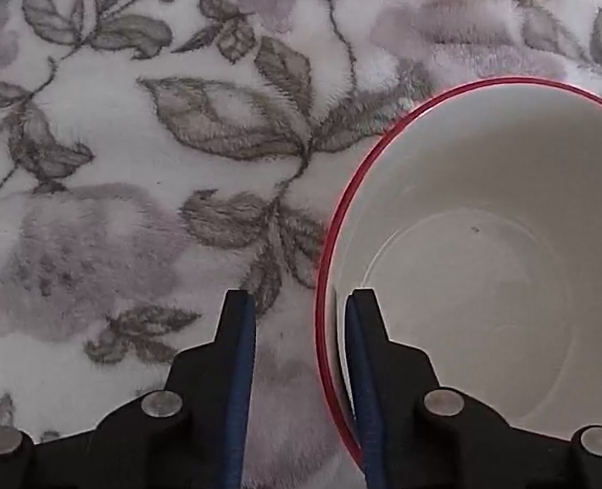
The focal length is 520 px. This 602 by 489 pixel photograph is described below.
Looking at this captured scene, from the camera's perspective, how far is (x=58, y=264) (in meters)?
0.155

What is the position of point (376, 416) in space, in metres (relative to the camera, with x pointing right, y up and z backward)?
(0.012, -0.029, -0.082)

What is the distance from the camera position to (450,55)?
0.576 ft

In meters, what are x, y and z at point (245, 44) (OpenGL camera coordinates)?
(-0.020, 0.071, -0.175)

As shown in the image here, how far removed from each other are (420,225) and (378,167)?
2.18 inches

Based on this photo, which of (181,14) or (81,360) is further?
(181,14)

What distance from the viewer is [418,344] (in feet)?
0.523

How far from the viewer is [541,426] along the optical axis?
0.149 meters

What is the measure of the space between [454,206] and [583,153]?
46 mm

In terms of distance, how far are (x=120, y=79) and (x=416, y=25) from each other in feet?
0.361

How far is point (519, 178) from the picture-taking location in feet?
0.477

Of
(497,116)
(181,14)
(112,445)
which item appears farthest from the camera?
(181,14)

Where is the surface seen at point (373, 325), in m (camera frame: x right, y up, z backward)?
(0.014, -0.016, -0.103)

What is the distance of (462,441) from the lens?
0.236 ft

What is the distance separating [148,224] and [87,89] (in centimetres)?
5.4

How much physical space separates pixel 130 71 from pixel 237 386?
0.126 meters

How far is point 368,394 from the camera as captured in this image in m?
0.088

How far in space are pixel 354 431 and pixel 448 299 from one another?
7.3cm

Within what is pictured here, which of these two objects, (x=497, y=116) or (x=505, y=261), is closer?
(x=497, y=116)

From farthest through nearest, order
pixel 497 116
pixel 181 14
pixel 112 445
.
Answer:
pixel 181 14 > pixel 497 116 > pixel 112 445

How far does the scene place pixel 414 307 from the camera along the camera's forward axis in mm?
161

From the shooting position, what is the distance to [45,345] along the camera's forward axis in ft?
0.498

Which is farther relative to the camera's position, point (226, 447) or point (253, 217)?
point (253, 217)
